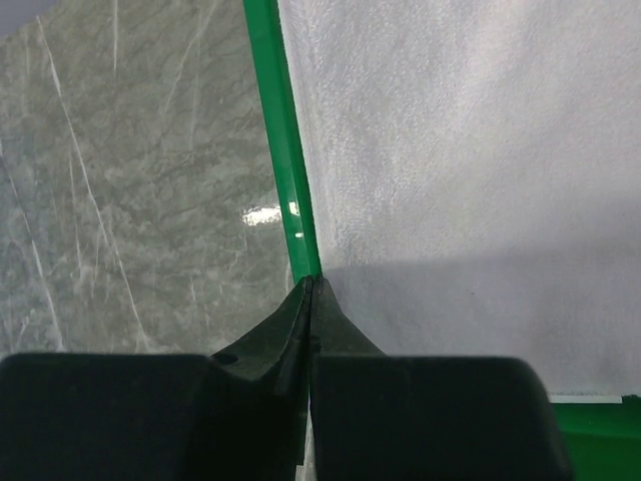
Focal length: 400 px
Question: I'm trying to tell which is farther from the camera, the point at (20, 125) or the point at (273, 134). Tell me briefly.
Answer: It's the point at (20, 125).

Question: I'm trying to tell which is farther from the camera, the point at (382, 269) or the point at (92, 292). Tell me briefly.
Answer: It's the point at (92, 292).

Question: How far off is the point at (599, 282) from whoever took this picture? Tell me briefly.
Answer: About 140 mm from the camera.

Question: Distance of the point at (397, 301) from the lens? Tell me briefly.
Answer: It's roughly 166 mm from the lens.

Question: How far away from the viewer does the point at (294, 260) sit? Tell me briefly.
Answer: The depth is 155 mm.

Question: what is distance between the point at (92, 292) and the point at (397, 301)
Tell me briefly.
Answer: Straight line: 264 mm.

